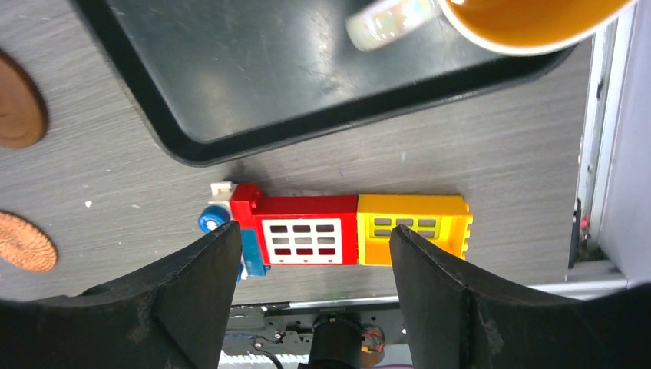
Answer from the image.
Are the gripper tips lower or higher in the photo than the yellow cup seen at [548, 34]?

Lower

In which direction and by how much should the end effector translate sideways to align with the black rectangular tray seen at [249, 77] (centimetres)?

5.8 cm left

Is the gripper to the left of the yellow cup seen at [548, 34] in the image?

Yes

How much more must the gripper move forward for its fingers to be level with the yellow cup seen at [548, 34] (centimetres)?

Roughly 7.0 cm

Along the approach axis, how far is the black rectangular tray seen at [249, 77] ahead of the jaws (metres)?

Roughly 0.174 m

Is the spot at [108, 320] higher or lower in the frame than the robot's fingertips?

Lower

